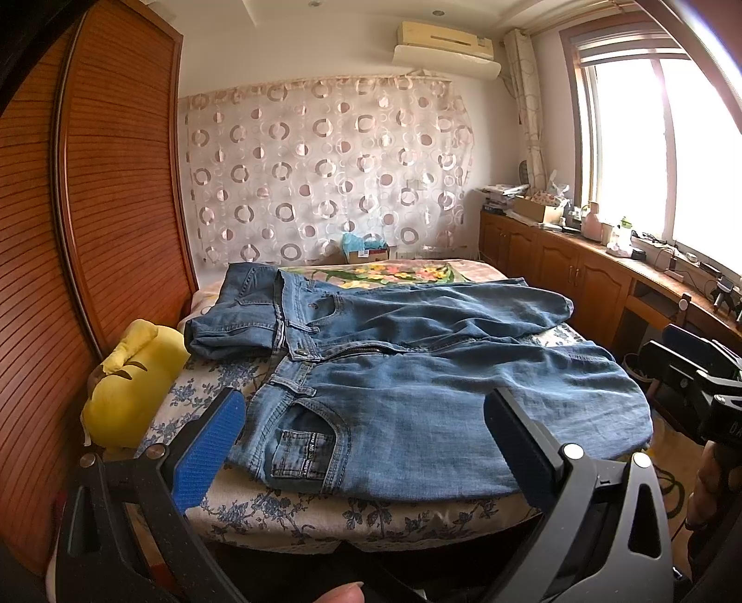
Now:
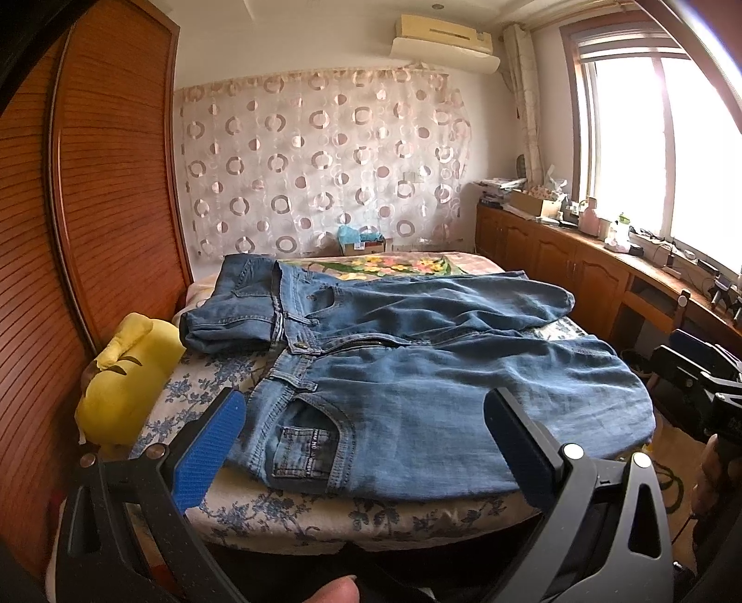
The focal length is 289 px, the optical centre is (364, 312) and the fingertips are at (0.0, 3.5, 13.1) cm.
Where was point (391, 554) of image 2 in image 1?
[388, 554]
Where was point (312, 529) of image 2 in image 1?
[308, 527]
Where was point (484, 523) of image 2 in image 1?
[476, 525]
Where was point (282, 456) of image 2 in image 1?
[281, 457]
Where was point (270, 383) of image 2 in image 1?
[270, 388]
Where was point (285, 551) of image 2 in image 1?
[283, 549]
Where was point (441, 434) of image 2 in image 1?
[434, 438]
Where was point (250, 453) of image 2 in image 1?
[250, 454]
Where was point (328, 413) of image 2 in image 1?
[325, 417]
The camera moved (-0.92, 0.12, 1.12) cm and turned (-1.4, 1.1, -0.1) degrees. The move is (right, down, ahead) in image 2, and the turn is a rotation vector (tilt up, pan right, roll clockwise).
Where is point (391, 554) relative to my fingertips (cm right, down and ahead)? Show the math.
Same point in image 1: (388, 554)
Lens distortion: too large to triangulate
Depth ≈ 20.8 cm
Right of the camera ≈ 2.6 cm
Down from the camera ≈ 23.7 cm
Offset = (right, down, depth) − fingertips = (2.6, 23.7, 20.8) − (0.0, 3.5, 13.1) = (2.6, 20.2, 7.7) cm
Between the fingers? no
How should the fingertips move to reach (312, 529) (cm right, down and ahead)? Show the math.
Same point in image 1: (308, 527)
Lens distortion: too large to triangulate
Depth ≈ 18.0 cm
Right of the camera ≈ -4.1 cm
Down from the camera ≈ 17.3 cm
Offset = (right, down, depth) − fingertips = (-4.1, 17.3, 18.0) − (0.0, 3.5, 13.1) = (-4.1, 13.8, 4.9) cm
Between the fingers? no
